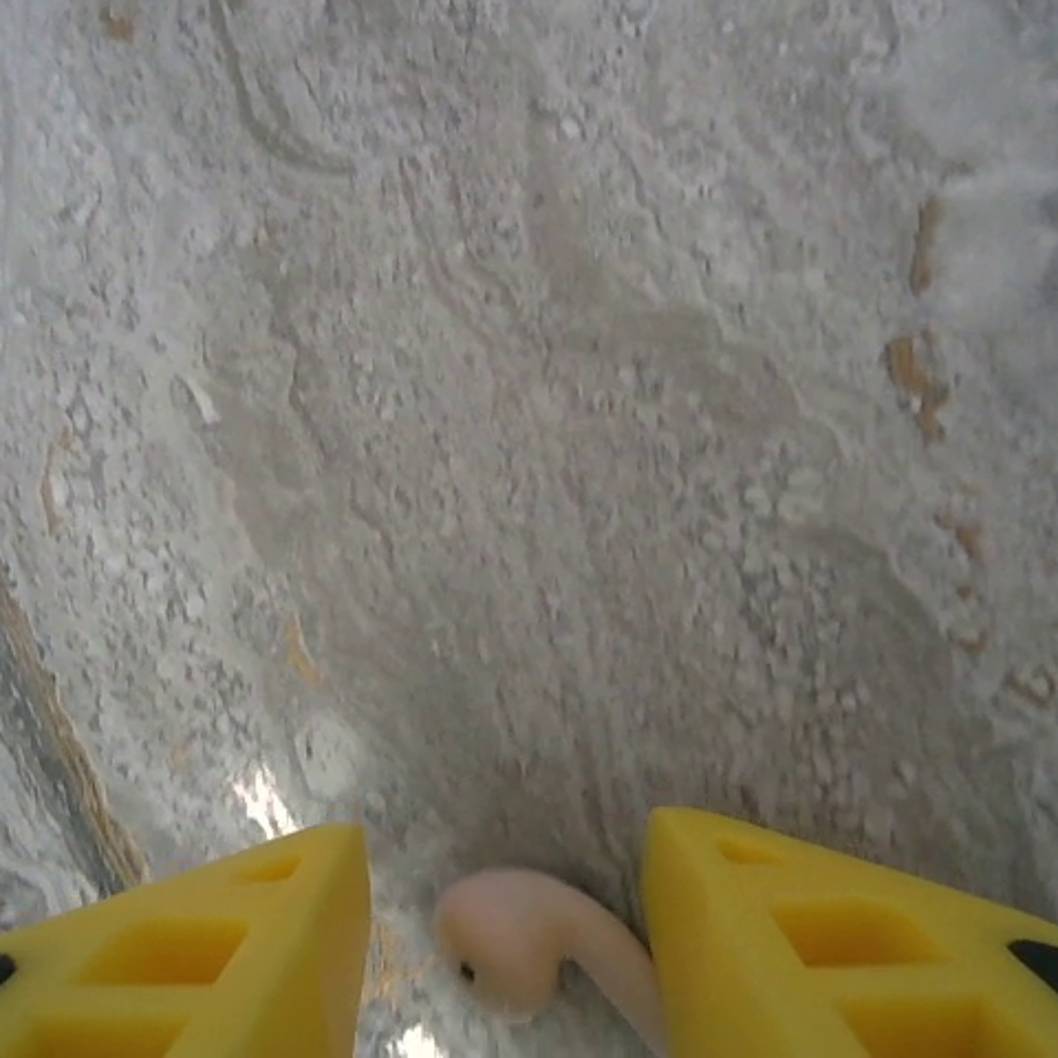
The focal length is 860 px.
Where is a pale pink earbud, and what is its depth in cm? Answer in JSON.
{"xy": [508, 924], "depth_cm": 9.1}
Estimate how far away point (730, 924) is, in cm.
6.6
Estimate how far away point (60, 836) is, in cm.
12.6
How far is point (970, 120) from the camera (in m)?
0.09
